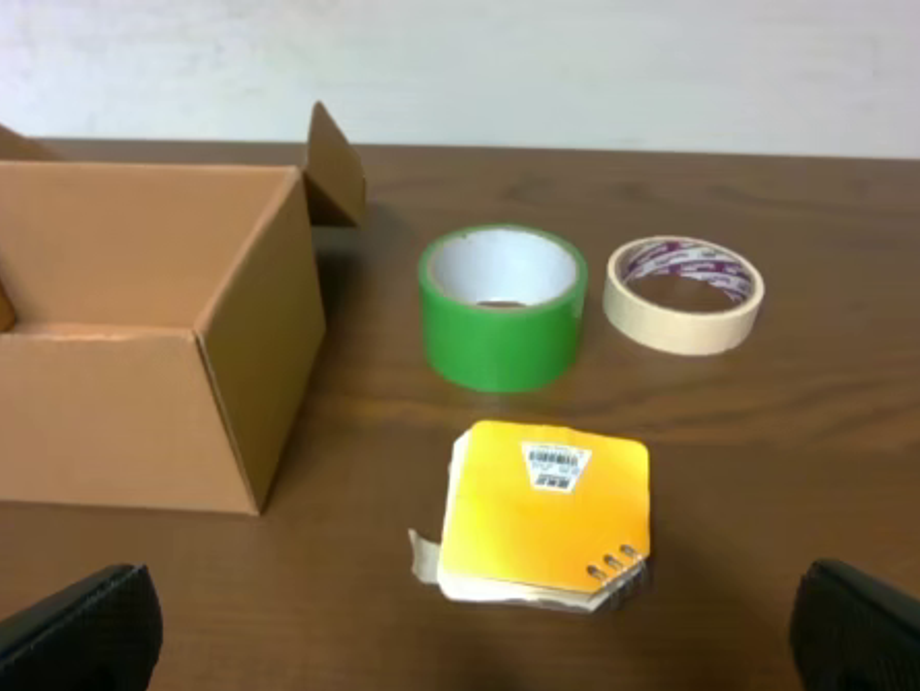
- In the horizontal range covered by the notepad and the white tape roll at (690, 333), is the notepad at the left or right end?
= left
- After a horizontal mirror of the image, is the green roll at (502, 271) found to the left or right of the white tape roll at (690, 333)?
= right
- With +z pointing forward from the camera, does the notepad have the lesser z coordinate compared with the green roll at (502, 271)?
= yes
